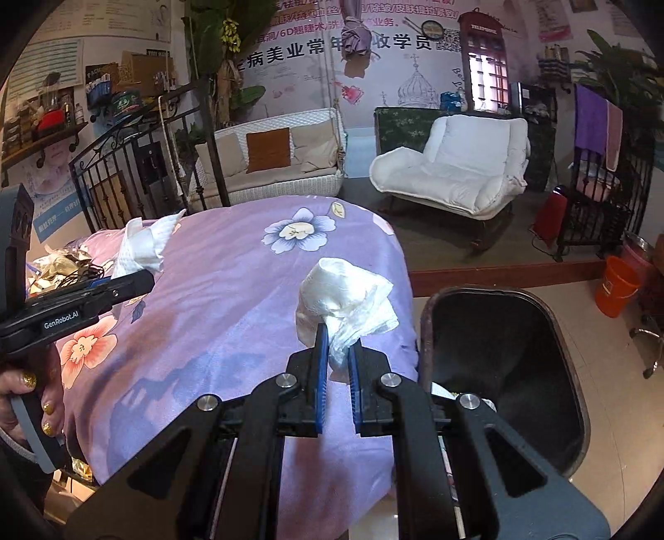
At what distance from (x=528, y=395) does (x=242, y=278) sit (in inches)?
19.13

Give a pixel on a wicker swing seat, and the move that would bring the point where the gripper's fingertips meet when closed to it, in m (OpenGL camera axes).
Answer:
(304, 187), offset (-0.190, 0.512, -1.320)

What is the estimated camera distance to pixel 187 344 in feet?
0.833

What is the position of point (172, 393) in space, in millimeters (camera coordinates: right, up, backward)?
(-166, -125, -195)

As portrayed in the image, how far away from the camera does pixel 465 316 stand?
1.166 ft

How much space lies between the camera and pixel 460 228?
1.411m

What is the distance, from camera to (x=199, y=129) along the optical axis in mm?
2083

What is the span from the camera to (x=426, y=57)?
1.799 meters

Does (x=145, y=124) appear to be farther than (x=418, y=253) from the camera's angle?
Yes

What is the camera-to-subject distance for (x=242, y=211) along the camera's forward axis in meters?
0.572

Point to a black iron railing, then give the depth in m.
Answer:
(137, 166), 1.239 m

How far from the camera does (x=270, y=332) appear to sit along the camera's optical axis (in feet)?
0.861

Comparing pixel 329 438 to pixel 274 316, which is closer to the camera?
pixel 329 438

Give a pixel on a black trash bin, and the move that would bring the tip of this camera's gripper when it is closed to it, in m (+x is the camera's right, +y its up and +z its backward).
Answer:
(498, 366), offset (0.288, -0.138, -0.238)

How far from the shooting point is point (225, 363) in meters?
0.225

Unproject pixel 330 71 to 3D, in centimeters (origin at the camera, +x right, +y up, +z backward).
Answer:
(-6.8, 196.3, -199.6)

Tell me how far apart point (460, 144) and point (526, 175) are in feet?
3.638

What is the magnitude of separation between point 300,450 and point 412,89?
2813 millimetres

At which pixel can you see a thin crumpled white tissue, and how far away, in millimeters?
(345, 295), 121 millimeters

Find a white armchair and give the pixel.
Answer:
(457, 166)

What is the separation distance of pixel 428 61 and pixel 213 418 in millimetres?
2928

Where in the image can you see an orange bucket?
(614, 287)

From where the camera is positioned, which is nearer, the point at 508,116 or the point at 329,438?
the point at 329,438
